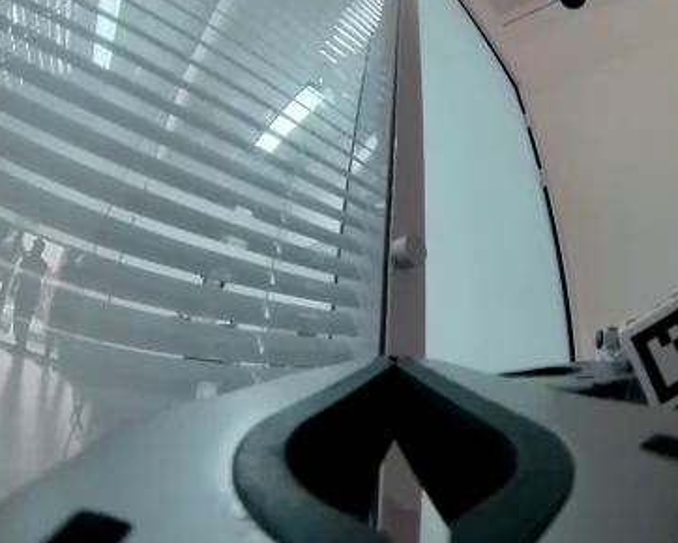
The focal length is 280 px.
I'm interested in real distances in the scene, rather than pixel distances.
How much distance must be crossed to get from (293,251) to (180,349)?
99 mm

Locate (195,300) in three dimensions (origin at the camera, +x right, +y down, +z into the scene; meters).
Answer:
(-0.087, 0.019, 0.171)

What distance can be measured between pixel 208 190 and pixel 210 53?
121 mm

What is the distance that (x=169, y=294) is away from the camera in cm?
16.7

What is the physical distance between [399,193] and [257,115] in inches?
5.82

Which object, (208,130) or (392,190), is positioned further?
(392,190)

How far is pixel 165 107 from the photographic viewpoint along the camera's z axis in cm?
16.5

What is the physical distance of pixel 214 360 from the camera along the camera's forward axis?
0.575 ft

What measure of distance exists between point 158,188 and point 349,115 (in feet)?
0.620

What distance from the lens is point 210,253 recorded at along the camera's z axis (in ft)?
0.574

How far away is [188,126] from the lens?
175 mm

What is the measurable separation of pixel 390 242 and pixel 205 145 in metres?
0.167

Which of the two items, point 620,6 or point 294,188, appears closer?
point 294,188

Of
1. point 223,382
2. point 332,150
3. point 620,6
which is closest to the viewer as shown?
point 223,382

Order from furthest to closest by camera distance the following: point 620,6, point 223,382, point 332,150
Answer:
point 620,6 → point 332,150 → point 223,382

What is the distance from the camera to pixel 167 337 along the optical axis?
0.168 metres

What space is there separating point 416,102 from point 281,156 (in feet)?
0.697

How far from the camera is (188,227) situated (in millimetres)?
167

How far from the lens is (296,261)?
21.3 cm

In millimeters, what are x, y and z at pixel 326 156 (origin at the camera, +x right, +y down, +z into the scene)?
(-13, -102, 240)

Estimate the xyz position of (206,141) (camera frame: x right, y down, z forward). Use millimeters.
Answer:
(-97, -88, 183)

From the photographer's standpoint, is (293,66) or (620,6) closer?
(293,66)

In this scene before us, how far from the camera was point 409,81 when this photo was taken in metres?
0.312
